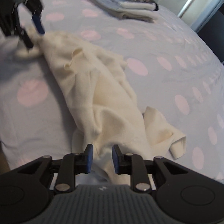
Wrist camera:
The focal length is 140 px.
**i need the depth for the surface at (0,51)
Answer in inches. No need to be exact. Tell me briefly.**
Approximately 9 inches.

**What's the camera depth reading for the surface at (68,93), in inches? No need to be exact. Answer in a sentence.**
I'd estimate 7 inches.

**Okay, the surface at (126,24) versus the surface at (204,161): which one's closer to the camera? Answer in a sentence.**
The closer one is the surface at (204,161).

